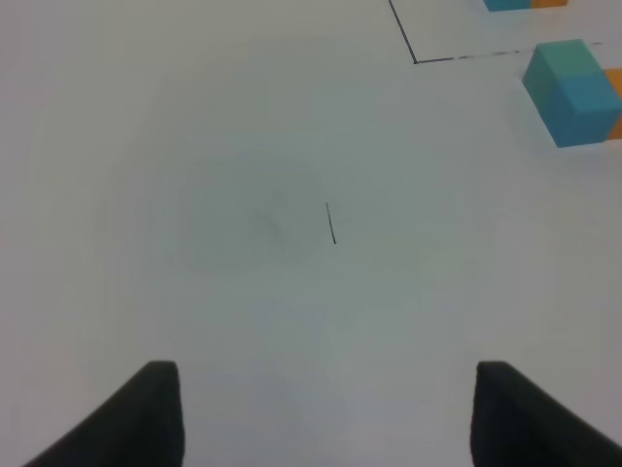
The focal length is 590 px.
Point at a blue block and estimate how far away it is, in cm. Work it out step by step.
Pixel: (581, 112)
Opposite edges: (576, 76), (584, 143)
Size in pixels = √((584 - 576)² + (143 - 76)²) = 67 px
Physical size ≈ 4.9 cm
Depth = focal length · physical size / size in pixels = 590 · 4.9 / 67 = 43.1 cm
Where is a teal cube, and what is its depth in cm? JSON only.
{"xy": [556, 62], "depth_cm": 44.3}
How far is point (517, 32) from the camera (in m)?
0.52
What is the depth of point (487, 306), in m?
0.37
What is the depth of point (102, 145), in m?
0.44
